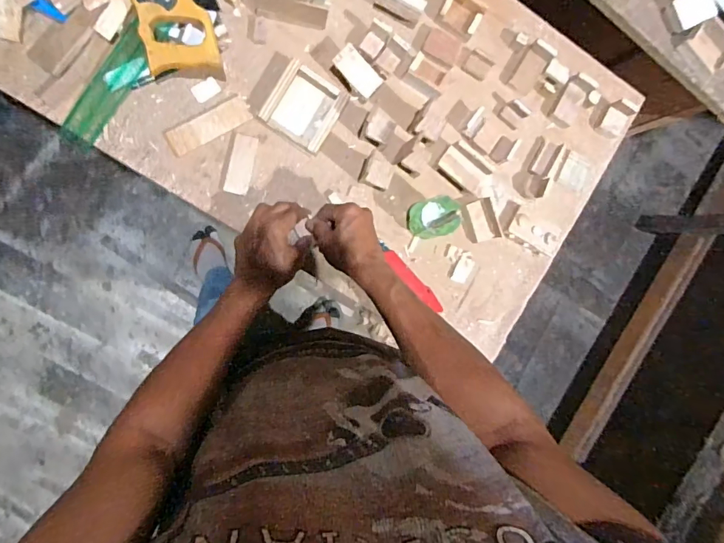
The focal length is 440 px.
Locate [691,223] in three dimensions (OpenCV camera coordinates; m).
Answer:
(1.200, -0.175, 1.702)

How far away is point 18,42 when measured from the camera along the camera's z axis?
543mm

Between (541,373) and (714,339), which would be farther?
(541,373)

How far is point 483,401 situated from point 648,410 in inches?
54.63

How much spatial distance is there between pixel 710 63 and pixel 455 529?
0.872 metres

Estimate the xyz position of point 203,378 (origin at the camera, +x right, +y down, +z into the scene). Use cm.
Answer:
(-15.2, 10.3, 41.3)

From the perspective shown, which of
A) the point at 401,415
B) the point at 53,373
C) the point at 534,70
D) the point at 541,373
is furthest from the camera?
the point at 541,373

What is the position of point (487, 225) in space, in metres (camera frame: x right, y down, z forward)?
(0.193, -0.071, 0.699)

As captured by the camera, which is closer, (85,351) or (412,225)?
(412,225)

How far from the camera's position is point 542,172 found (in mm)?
721

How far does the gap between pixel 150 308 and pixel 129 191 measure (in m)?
0.363

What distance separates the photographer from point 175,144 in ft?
1.960

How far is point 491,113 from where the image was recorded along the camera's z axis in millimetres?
708

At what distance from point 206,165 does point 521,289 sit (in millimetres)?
529

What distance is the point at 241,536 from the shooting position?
0.743 ft

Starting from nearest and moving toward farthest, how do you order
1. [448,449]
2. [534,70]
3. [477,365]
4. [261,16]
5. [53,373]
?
[448,449], [477,365], [261,16], [534,70], [53,373]

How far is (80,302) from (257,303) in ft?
3.391

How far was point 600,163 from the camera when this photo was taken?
2.515 feet

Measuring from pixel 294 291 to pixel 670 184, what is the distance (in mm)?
1618

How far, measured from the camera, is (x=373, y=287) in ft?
1.706

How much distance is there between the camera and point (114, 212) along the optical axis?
4.199ft

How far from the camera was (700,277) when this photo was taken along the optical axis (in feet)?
5.239

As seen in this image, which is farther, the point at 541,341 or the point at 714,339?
the point at 541,341
